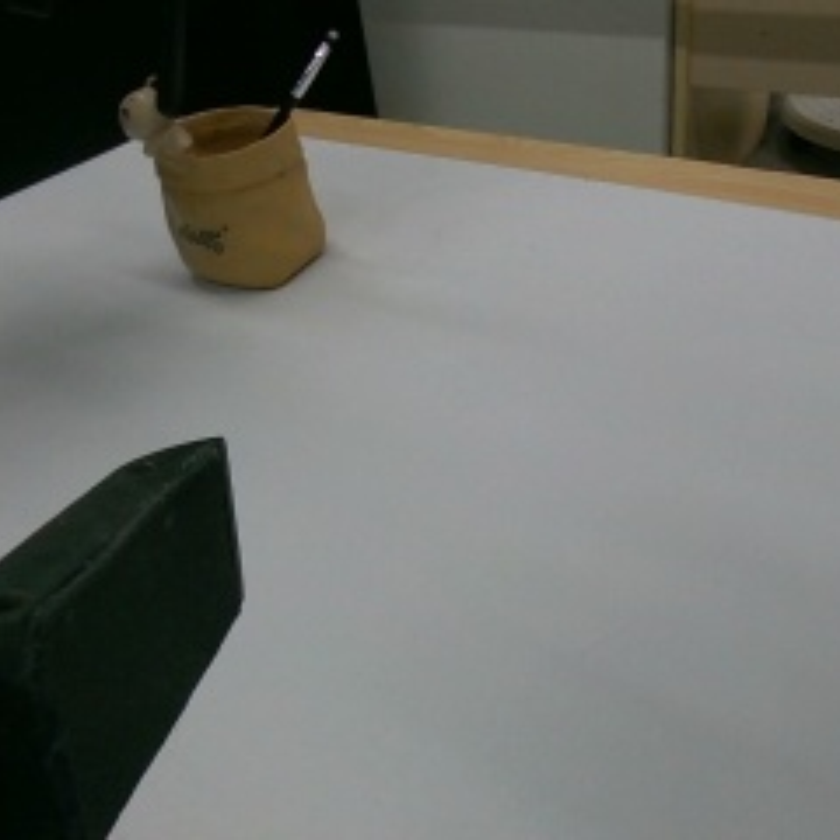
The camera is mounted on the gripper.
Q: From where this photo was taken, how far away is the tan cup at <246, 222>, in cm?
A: About 39.1 centimetres.
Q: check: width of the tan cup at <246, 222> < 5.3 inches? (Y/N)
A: Y.
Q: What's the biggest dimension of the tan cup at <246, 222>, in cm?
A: About 10.4 centimetres.
